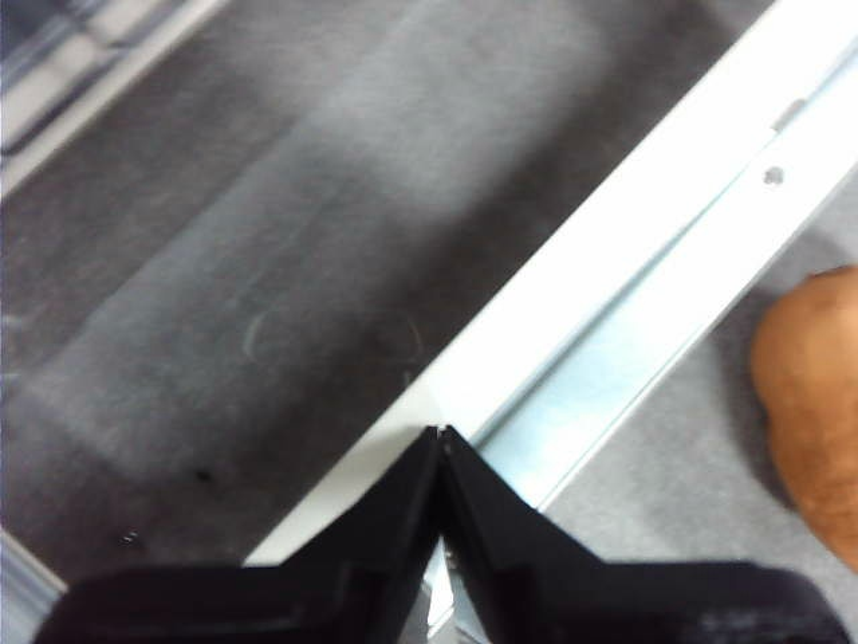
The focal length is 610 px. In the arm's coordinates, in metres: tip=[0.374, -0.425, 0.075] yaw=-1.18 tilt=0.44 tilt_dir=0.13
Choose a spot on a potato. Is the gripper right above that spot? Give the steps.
Potato: pixel (806, 341)
Where the gripper would land: (420, 436)
Offset right in the image ≈ 0.103 m
Offset up in the image ≈ 0.027 m
Image right, in the arm's axes = (cos(yaw), sin(yaw)) = (cos(-1.18), sin(-1.18)) = (0.381, -0.925)
Image up, in the arm's axes = (-sin(yaw), cos(yaw)) = (0.925, 0.381)
Move = offset right × image right + offset up × image up = 0.103 × (0.381, -0.925) + 0.027 × (0.925, 0.381) = (0.064, -0.085) m
Goal = tip + move = (0.374, -0.425) + (0.064, -0.085) = (0.438, -0.510) m
Distance to move = √(0.064² + (-0.085)²) = 0.106 m
Lined up (within 0.02 m)? 0.106 ≥ 0.02, so no
